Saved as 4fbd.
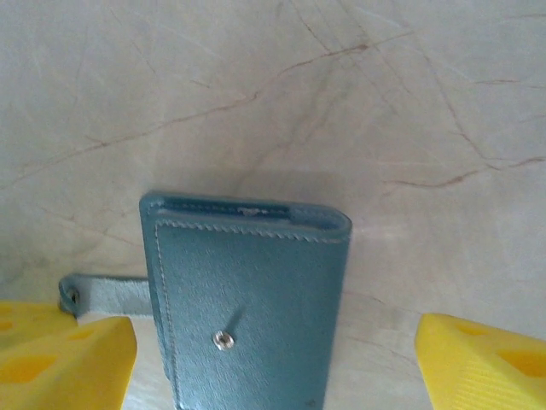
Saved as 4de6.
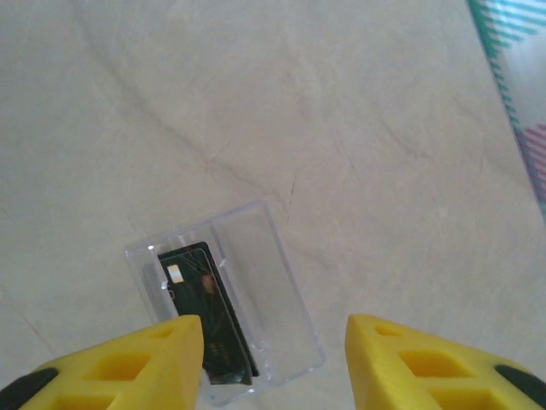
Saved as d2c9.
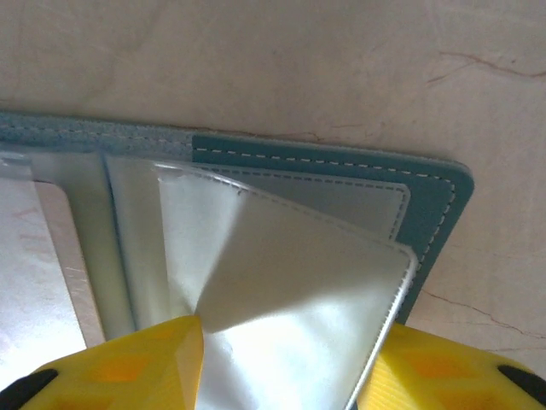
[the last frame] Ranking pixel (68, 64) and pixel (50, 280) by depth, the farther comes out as pixel (50, 280).
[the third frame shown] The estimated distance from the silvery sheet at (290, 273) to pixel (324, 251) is 0.4 in.
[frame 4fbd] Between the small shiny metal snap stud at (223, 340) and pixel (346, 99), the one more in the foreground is pixel (346, 99).
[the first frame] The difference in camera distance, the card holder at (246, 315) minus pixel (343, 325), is -0.9 in.
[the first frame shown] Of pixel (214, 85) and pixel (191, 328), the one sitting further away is pixel (191, 328).
